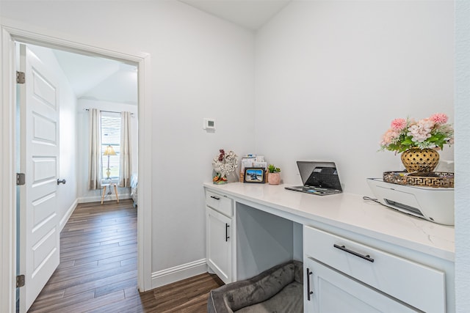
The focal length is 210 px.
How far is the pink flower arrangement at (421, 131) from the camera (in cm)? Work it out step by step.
Edge pixels: (382, 136), (453, 130)
True size ≈ 32.4 cm
Size in pixels = √((453 − 382)² + (136 − 130)²) = 71 px
Distance = focal length × true size ÷ size in pixels = 210 × 32.4 ÷ 71 = 95.8 cm
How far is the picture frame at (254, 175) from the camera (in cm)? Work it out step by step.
Edge pixels: (243, 175), (265, 175)
True size ≈ 23.0 cm
Size in pixels = 265 − 243 = 22 px
Distance = focal length × true size ÷ size in pixels = 210 × 23.0 ÷ 22 = 219.5 cm
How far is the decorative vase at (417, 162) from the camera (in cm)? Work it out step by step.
Edge pixels: (400, 158), (439, 158)
True size ≈ 18.2 cm
Size in pixels = 439 − 400 = 39 px
Distance = focal length × true size ÷ size in pixels = 210 × 18.2 ÷ 39 = 98.0 cm
